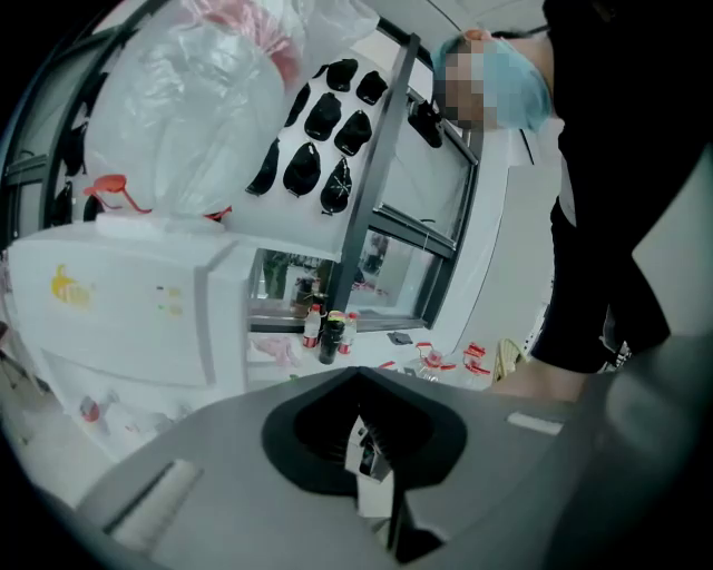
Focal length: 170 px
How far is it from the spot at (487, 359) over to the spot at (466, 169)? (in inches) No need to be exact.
approximately 57 inches
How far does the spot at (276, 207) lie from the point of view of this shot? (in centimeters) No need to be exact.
approximately 65 centimeters
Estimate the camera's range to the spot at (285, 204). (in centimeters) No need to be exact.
approximately 66 centimeters
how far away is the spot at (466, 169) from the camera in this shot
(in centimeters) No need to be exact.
approximately 104 centimeters
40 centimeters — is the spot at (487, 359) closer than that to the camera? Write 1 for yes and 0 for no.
0
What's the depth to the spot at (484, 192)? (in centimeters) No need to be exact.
approximately 103 centimeters
